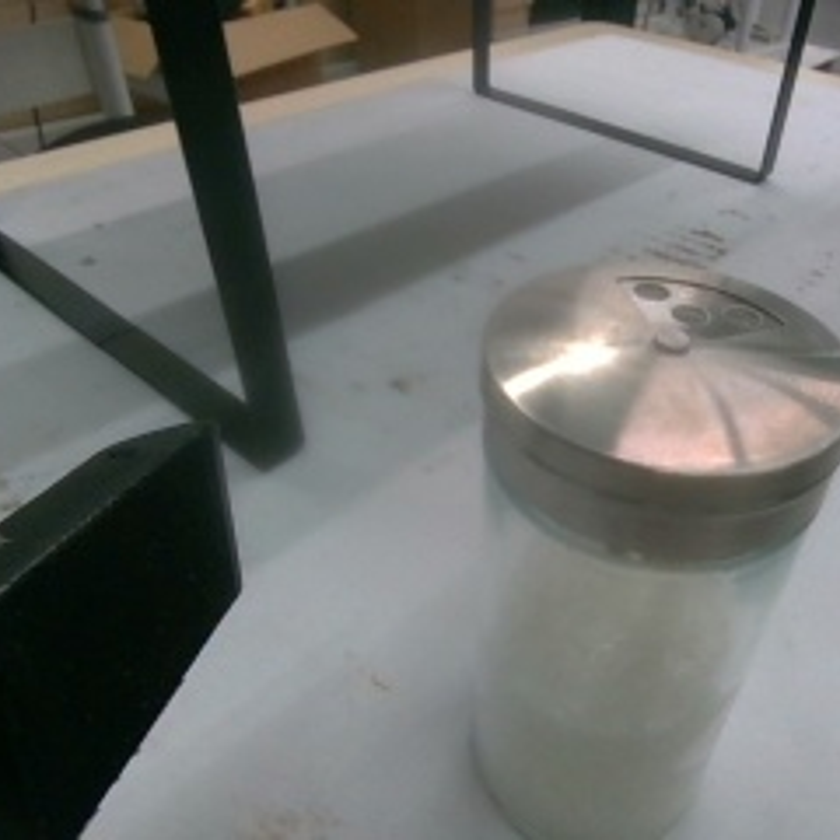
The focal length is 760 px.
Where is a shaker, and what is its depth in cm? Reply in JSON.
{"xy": [649, 554], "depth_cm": 8.9}
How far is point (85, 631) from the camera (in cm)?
6.1
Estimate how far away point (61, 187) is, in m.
0.358
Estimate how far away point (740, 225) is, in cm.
36.9
